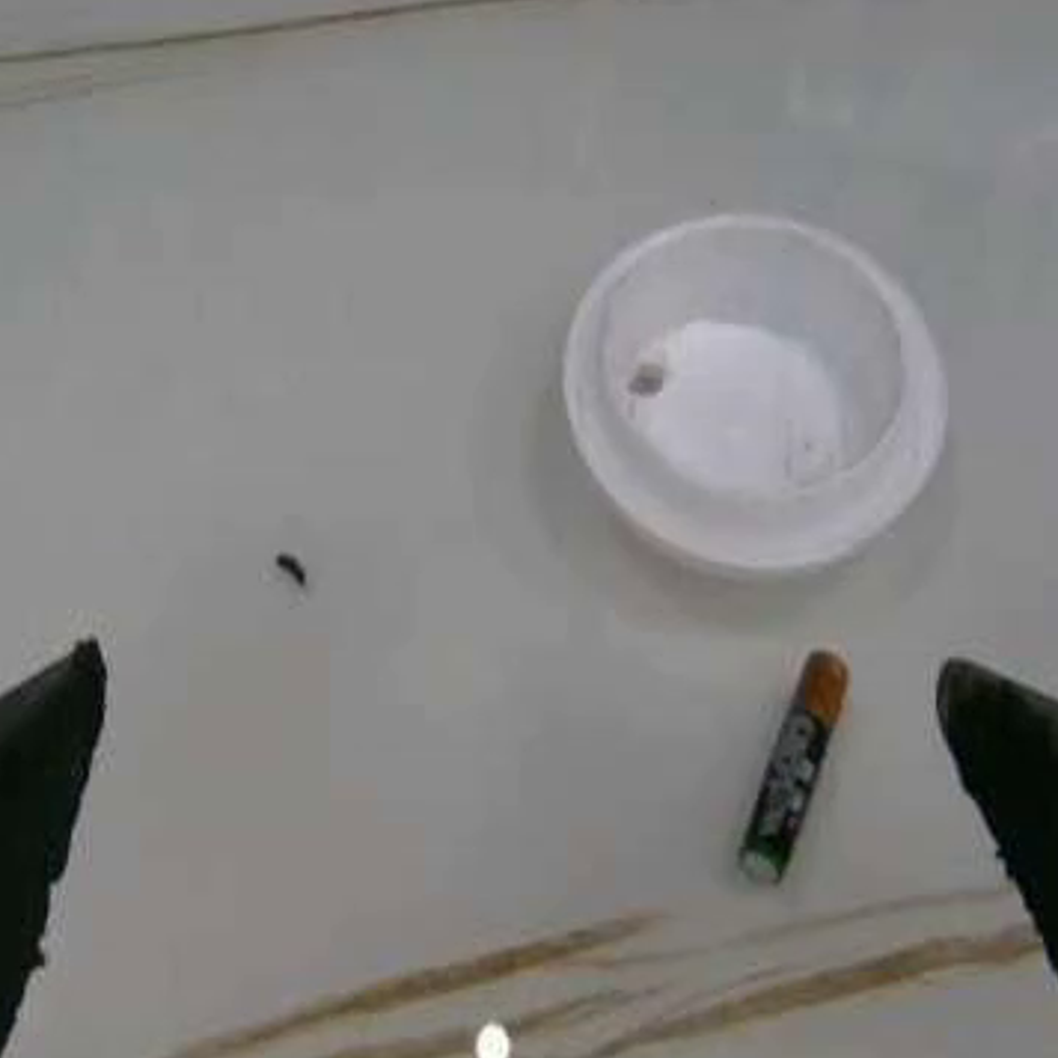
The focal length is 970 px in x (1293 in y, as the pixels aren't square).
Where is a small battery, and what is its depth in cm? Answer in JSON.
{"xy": [789, 768], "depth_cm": 19.5}
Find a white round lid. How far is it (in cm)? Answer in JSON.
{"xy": [756, 390], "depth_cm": 24.4}
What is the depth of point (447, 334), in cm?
27.3
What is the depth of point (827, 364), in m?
0.243
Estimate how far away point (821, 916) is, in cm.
18.6
